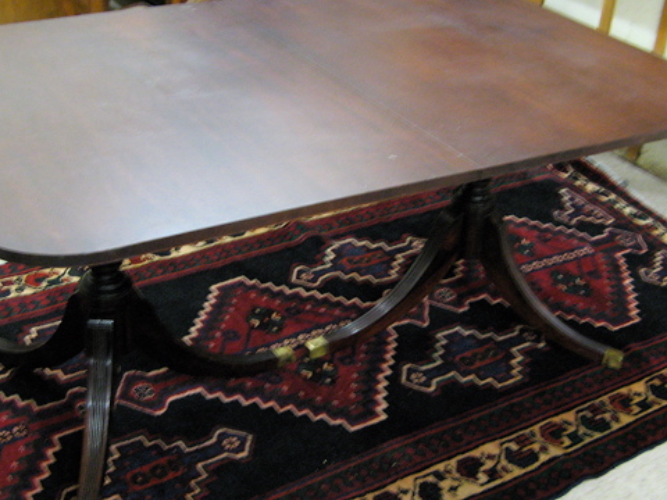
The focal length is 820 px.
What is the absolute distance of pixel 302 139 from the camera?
1.40 metres

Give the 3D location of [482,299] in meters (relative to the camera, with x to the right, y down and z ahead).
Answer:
(0.41, 0.13, 2.23)

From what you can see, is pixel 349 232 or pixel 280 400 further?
pixel 349 232

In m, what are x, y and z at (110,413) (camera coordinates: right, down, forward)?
(-0.44, 0.32, 1.58)

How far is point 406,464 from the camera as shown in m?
1.73

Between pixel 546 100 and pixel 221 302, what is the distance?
99cm

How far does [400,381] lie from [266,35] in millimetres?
850

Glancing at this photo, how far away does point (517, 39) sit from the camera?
1.87 meters

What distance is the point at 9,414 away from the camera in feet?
5.78

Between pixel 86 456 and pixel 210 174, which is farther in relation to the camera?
pixel 86 456

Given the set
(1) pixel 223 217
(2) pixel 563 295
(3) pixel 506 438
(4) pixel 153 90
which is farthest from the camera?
(2) pixel 563 295

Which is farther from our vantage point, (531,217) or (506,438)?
(531,217)

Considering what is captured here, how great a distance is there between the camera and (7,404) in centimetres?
179

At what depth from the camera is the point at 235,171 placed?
4.23 ft

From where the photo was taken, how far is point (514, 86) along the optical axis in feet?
5.35

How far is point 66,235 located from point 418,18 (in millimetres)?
1146

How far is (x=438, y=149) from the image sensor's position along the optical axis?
1392 mm

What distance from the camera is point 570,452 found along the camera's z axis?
180 centimetres

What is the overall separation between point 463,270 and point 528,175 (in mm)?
643

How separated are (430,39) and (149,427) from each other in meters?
1.05

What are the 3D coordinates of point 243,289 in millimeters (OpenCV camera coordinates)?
(-241, 106, 2189)

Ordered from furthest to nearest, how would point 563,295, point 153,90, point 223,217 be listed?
point 563,295 → point 153,90 → point 223,217

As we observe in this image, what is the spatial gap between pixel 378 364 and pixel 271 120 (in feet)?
2.51
